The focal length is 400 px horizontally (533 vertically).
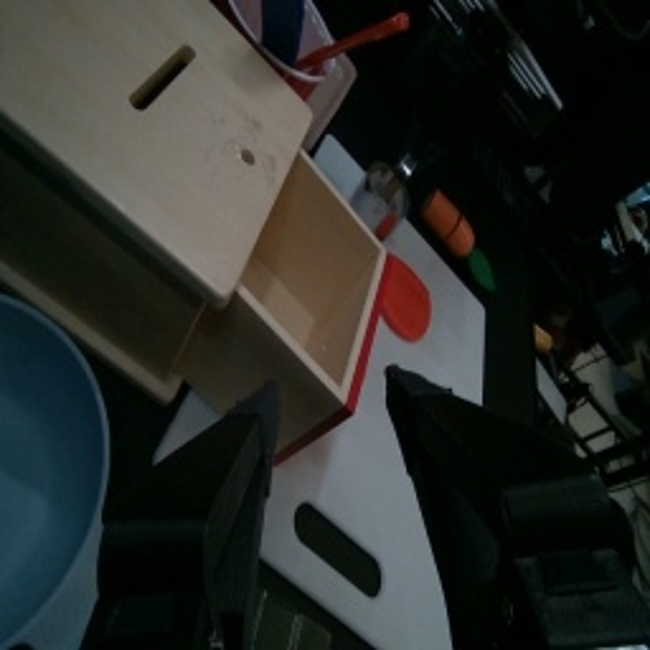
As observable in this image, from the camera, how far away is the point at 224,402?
11.25 inches

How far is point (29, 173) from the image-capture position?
19.8cm

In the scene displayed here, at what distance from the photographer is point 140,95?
0.22m

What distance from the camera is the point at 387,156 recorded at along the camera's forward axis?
1.927 feet

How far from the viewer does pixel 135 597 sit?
0.06 m

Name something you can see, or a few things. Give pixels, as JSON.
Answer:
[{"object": "pale wooden box", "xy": [153, 179]}]

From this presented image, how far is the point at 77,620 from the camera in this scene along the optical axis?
0.21 metres
